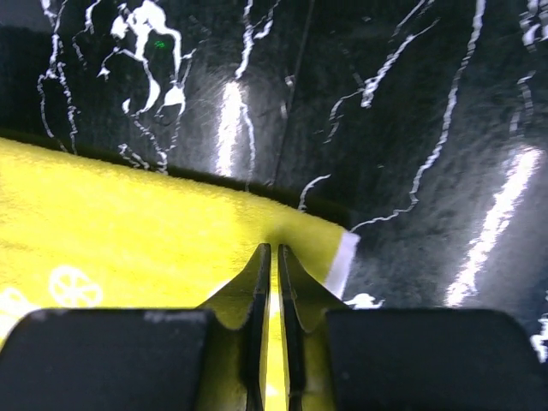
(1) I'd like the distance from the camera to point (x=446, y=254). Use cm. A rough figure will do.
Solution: about 14 cm
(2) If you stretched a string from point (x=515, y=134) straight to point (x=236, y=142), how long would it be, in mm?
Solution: about 104 mm
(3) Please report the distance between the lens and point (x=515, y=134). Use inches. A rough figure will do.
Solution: about 5 in
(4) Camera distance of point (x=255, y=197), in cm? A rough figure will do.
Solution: about 15 cm
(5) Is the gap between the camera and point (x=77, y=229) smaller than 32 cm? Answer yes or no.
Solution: yes
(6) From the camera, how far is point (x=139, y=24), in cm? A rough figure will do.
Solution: about 13 cm
